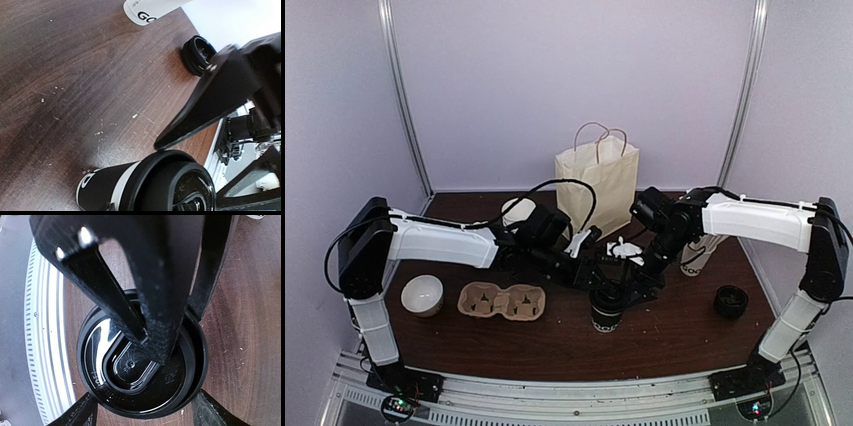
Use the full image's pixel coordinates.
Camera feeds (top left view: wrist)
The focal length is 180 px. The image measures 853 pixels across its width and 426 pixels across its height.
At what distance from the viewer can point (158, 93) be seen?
29.2 centimetres

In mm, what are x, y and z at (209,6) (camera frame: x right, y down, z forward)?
(202, -298, 450)

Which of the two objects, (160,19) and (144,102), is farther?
(160,19)

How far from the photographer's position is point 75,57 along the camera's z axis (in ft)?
0.687

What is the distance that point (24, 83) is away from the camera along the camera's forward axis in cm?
16.1

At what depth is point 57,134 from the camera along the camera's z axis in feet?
0.568

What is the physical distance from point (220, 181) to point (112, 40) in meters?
0.371

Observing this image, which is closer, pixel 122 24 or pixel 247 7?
pixel 122 24

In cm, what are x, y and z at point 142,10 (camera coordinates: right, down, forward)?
(0.2, -15.8, 26.9)

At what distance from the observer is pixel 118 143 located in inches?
8.64

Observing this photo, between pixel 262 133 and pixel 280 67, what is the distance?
1.129 ft

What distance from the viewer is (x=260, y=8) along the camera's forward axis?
1.223ft

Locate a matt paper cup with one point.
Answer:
(101, 185)

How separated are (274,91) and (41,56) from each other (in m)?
0.217

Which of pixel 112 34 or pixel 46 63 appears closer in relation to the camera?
pixel 46 63

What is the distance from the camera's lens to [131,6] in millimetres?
275

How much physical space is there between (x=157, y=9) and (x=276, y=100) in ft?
0.804

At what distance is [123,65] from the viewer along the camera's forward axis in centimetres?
25.7
